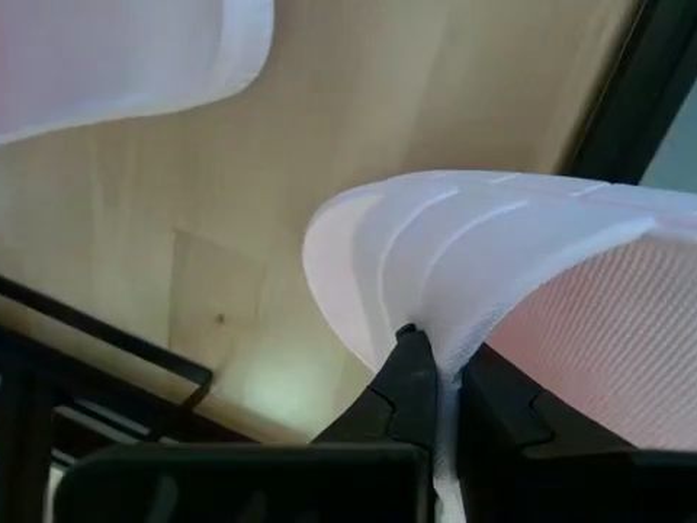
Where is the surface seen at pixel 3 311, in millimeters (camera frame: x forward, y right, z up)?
(283, -199, -29)

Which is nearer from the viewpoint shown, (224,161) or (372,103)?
(372,103)

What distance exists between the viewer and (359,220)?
0.552 ft

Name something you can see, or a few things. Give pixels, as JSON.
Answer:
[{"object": "pink slide", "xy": [609, 292]}]

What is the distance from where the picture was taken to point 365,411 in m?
0.065

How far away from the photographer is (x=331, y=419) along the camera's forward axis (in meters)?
0.234

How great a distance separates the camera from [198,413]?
26.3cm

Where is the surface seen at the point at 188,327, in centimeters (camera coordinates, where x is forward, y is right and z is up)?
(24.0, -8.0, -3.3)

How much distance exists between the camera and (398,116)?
167mm

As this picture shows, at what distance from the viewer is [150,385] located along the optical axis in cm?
26.7

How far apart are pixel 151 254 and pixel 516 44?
0.595 ft

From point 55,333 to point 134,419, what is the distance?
0.227 feet

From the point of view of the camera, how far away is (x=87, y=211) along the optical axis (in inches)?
9.15

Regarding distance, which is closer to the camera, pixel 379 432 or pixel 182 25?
pixel 379 432

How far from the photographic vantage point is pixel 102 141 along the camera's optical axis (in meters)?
0.214

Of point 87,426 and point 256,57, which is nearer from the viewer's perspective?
point 256,57

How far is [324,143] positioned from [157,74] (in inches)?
2.85

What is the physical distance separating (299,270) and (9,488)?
0.175 meters
